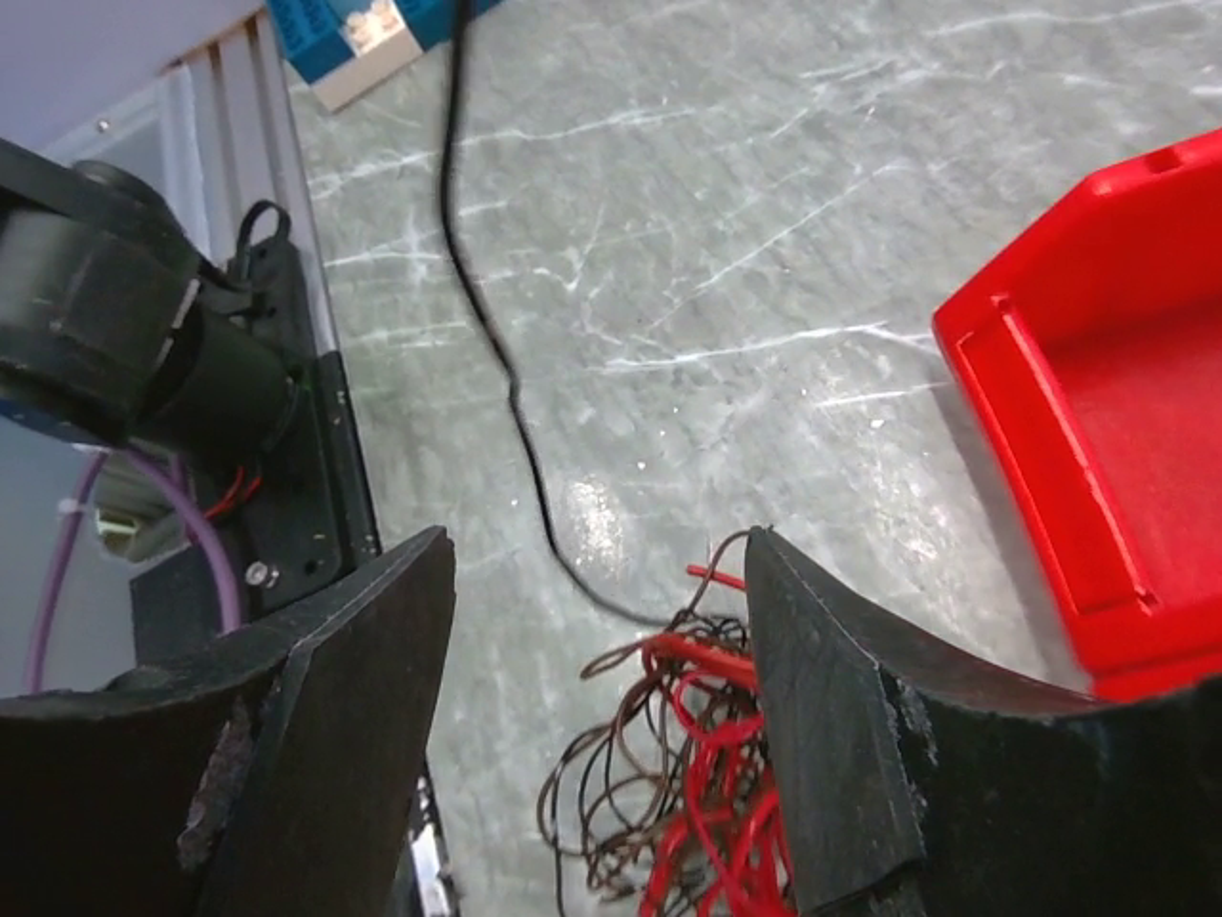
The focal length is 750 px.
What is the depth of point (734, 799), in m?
0.228
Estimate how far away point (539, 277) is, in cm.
34.3
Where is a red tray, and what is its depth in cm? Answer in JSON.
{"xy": [1083, 342], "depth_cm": 25.6}
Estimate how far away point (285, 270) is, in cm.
38.4
